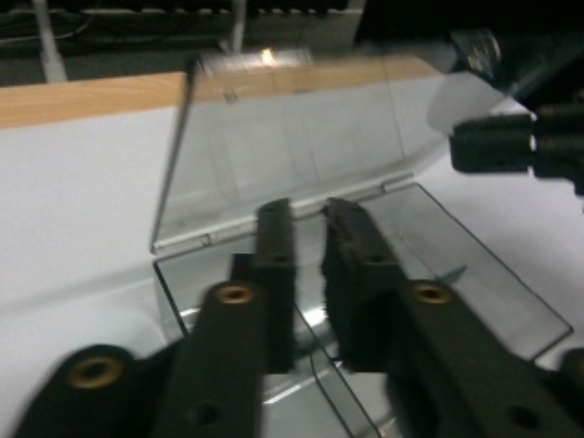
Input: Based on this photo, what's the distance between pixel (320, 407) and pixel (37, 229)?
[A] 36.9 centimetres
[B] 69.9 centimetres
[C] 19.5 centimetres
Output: C
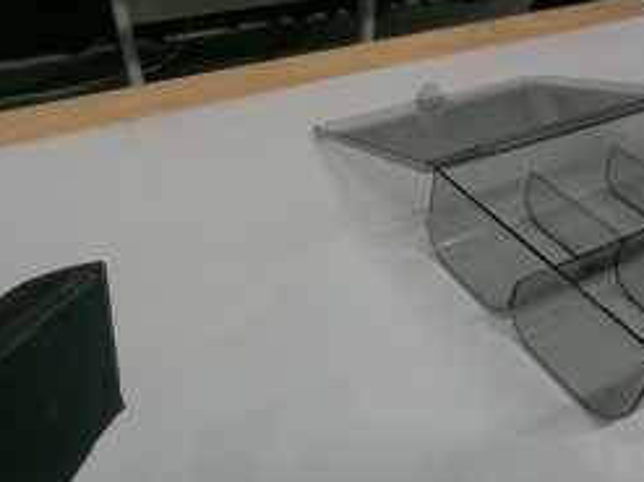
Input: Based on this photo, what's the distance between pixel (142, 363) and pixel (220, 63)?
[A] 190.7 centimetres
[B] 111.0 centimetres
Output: A
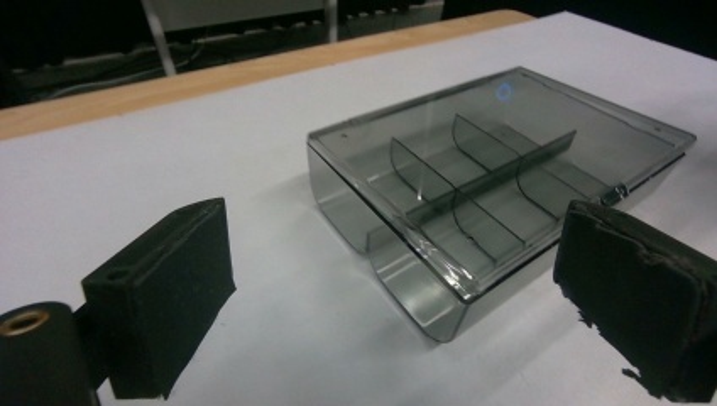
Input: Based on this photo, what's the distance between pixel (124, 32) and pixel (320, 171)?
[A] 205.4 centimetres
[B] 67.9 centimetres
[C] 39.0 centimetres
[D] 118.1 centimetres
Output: A
